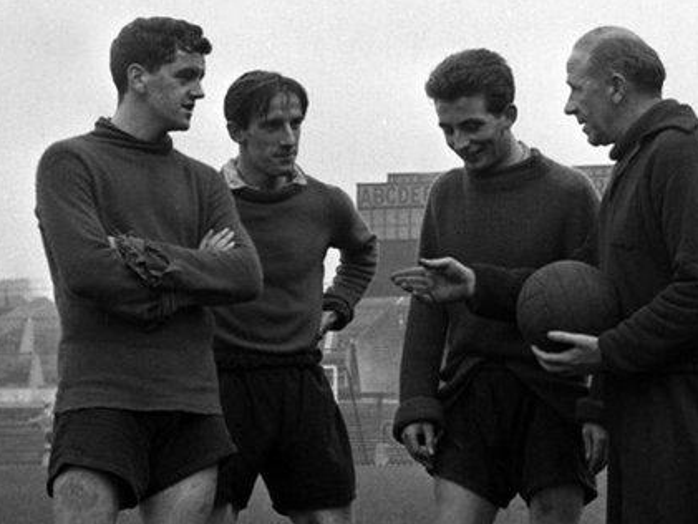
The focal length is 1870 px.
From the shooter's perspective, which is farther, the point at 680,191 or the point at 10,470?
the point at 10,470

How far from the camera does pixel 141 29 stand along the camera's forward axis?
19.7 feet

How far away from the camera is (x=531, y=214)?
660cm

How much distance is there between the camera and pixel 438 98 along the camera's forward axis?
6.47 meters

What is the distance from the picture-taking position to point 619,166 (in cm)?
575

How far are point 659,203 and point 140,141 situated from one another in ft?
5.45

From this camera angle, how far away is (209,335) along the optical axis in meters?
5.96

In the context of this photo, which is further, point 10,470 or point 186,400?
point 10,470

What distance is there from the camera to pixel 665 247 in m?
5.53

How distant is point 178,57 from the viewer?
598cm

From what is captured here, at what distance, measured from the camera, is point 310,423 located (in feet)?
22.8

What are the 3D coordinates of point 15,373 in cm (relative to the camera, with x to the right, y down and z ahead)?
(-1102, 370, 6237)

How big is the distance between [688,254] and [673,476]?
64cm

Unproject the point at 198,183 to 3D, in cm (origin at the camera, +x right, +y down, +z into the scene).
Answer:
(-49, -26, 612)

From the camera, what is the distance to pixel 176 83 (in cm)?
598

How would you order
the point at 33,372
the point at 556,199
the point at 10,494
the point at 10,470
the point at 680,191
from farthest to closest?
the point at 33,372, the point at 10,470, the point at 10,494, the point at 556,199, the point at 680,191

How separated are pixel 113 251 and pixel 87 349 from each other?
0.32 metres

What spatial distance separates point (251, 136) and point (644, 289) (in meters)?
2.00

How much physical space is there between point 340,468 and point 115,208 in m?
1.61

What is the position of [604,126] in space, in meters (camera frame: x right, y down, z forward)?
(0.79, -0.42, 5.76)

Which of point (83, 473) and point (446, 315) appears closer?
point (83, 473)

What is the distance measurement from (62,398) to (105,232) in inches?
20.5

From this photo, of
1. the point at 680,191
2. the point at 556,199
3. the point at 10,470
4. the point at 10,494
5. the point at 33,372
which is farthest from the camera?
the point at 33,372
